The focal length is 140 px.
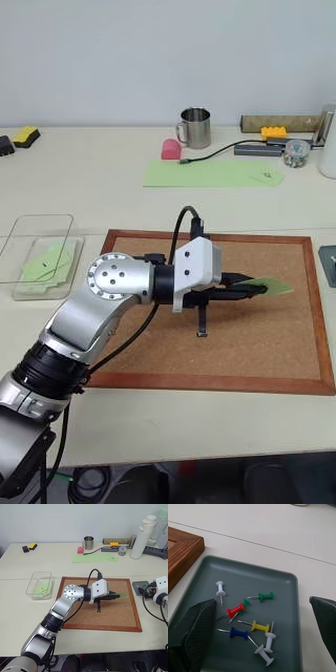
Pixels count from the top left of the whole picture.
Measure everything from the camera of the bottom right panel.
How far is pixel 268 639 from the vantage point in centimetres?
11.0

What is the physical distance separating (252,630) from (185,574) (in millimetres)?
88

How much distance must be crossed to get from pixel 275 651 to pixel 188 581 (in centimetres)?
10.3

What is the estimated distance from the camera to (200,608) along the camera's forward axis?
0.073 metres

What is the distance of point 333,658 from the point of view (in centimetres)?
7.3

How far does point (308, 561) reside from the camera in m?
0.199

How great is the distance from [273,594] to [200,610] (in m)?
0.089

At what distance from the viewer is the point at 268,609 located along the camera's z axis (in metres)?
0.133

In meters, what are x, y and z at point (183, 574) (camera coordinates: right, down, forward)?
(-0.070, -0.014, 0.137)

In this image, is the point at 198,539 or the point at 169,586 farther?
the point at 198,539

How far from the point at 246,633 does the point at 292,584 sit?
0.078 metres

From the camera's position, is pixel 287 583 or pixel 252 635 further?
pixel 287 583

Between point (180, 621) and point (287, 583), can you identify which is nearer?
point (180, 621)

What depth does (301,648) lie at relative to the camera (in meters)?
0.105

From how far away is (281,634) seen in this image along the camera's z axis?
0.119 m

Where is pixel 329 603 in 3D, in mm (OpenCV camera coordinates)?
(45, 9, 80)

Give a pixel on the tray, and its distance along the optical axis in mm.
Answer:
(287, 588), 152 mm

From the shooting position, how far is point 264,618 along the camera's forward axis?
0.417 feet
